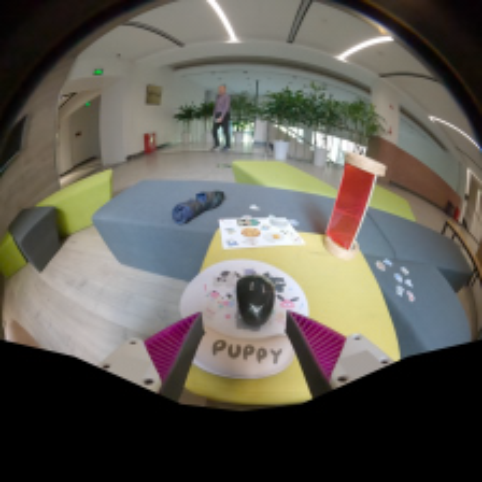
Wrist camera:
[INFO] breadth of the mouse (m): 0.06
